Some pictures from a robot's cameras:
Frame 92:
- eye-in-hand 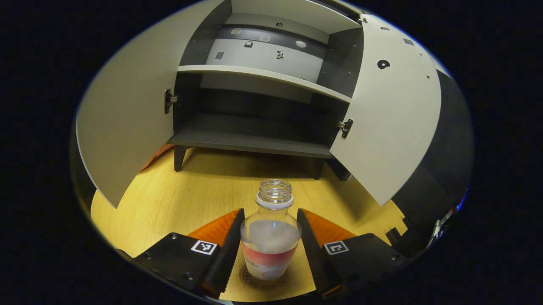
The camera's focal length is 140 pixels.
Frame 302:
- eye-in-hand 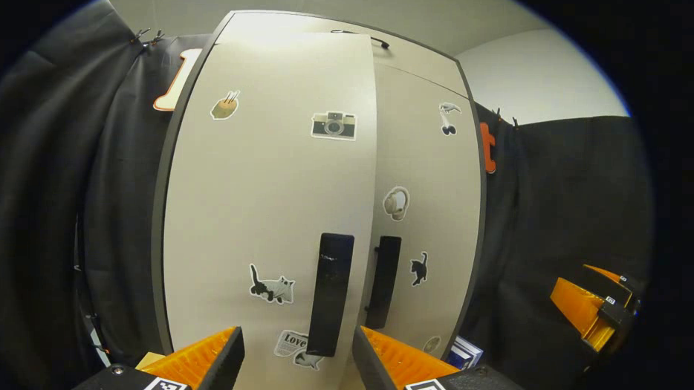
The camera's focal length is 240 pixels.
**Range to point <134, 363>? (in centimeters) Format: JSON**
{"value_cm": 34.8}

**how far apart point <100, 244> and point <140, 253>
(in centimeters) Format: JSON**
{"value_cm": 13.8}

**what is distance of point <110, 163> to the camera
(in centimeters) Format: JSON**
{"value_cm": 42.1}

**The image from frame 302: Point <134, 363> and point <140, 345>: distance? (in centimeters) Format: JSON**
{"value_cm": 10.8}

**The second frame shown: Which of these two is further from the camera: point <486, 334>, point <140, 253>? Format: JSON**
{"value": "point <486, 334>"}

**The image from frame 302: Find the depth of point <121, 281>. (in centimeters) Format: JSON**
{"value_cm": 41.0}

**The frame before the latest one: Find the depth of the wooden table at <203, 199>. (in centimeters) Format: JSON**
{"value_cm": 26.9}

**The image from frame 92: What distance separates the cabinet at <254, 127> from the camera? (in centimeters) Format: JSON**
{"value_cm": 39.9}

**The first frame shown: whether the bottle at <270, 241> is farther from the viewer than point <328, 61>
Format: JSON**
{"value": false}

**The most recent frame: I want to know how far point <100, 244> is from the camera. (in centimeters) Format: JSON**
{"value_cm": 37.3}

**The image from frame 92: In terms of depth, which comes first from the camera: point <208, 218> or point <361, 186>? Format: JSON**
{"value": "point <208, 218>"}

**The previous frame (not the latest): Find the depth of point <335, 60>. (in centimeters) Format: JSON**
{"value_cm": 35.6}

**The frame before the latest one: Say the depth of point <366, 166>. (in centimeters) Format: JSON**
{"value_cm": 24.0}

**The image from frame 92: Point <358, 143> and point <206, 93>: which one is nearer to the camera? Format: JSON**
{"value": "point <358, 143>"}

